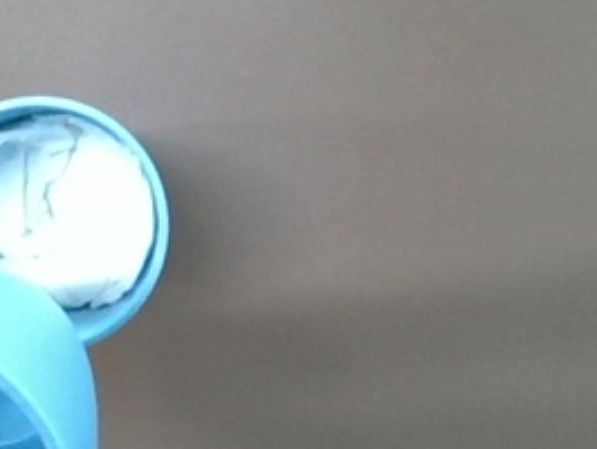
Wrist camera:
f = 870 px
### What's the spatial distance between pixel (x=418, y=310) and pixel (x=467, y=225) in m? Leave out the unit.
0.041

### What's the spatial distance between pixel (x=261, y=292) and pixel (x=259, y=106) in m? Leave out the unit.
0.079

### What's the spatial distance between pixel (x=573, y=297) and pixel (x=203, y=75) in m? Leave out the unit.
0.181

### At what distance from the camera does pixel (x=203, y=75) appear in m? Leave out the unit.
0.360

